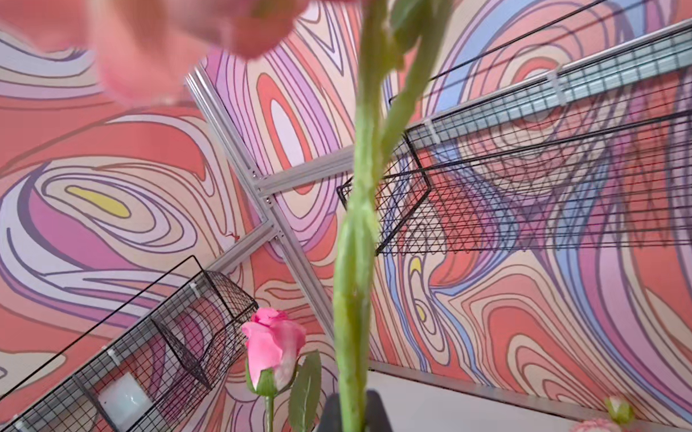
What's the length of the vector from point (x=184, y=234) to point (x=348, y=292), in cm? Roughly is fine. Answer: about 72cm
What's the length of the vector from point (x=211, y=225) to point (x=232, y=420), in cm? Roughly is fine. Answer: about 36cm
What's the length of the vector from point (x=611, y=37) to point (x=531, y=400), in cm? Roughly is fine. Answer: about 53cm
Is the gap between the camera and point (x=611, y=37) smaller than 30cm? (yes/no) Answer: no
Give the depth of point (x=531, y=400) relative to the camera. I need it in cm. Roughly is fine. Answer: about 64cm
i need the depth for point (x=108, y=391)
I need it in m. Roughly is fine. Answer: about 0.55m
